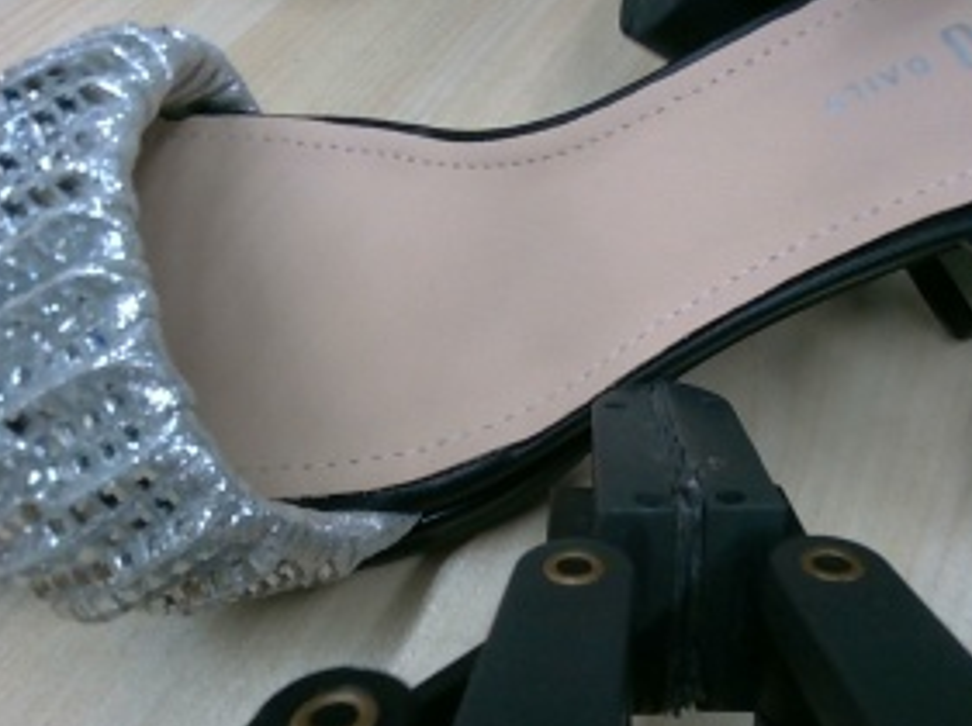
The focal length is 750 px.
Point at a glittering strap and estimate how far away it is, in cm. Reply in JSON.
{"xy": [77, 312], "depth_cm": 9.0}
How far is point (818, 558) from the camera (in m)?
0.072
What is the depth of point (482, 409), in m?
0.118
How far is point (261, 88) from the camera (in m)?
0.160
